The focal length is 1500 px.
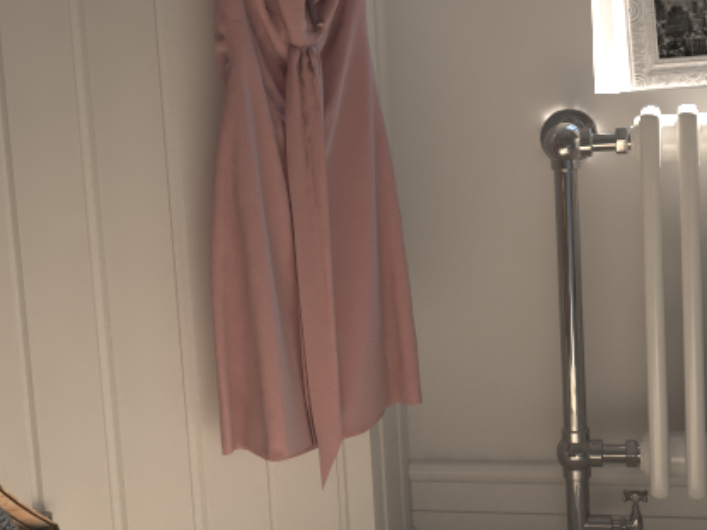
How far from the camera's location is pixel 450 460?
228 centimetres

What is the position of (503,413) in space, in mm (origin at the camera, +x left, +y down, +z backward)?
(-220, 219, -2250)

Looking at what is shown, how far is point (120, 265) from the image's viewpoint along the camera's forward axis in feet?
5.80

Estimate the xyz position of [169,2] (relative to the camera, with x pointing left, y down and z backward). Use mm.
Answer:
(218, -311, -1766)

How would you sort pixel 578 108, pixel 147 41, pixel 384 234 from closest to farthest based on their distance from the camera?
pixel 147 41 < pixel 384 234 < pixel 578 108

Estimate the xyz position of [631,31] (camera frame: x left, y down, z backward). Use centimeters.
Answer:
(-39, -33, -214)

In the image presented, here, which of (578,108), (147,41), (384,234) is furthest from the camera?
(578,108)

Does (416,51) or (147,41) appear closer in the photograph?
(147,41)

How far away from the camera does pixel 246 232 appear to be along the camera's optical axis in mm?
1767

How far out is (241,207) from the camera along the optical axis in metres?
1.77

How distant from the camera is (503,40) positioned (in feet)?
7.06

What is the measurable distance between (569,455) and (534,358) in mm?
171

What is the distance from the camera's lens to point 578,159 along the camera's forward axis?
6.76 feet

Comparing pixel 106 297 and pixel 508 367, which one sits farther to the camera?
pixel 508 367

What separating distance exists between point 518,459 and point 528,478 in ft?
0.11

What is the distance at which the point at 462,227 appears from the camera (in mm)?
2213

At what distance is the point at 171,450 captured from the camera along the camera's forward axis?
183 centimetres

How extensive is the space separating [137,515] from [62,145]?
460 mm

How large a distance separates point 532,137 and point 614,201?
15cm

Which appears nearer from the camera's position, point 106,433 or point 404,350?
point 106,433

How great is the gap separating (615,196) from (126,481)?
32.2 inches

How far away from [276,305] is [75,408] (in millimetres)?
267

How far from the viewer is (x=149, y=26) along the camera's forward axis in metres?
1.75
